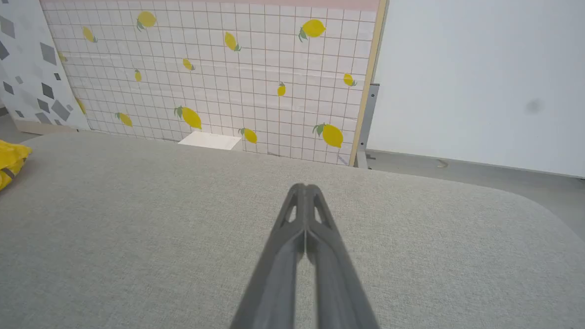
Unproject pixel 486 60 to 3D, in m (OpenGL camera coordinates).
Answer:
(0.715, 0.383, -0.872)

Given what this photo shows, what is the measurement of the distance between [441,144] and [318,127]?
57.6 centimetres

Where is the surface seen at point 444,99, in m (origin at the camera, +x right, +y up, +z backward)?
(0.614, 0.262, -0.968)

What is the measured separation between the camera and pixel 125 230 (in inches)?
11.51

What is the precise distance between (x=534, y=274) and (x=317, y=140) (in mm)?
753

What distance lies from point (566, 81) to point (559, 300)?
3.430ft

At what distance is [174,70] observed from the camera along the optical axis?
94.1 cm

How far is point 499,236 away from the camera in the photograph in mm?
321

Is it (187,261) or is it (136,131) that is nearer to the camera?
(187,261)

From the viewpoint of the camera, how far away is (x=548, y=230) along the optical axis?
0.34 meters

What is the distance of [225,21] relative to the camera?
0.81 m

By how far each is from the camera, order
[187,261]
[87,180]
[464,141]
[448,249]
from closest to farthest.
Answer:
[187,261]
[448,249]
[87,180]
[464,141]

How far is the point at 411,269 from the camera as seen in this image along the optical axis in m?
0.27

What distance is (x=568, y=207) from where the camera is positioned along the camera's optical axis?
0.91m

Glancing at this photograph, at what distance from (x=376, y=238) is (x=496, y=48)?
3.197ft

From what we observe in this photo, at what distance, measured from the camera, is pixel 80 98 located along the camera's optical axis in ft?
3.63

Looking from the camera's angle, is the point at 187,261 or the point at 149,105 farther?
the point at 149,105

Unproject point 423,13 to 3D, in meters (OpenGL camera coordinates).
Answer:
(0.462, 0.532, -0.842)

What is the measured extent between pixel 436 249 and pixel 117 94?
1.27 m

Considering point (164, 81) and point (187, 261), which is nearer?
point (187, 261)

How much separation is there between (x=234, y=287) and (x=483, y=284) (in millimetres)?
268

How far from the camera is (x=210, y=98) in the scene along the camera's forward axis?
0.97 meters

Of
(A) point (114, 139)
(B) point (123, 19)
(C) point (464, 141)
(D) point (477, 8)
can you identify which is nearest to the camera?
(A) point (114, 139)
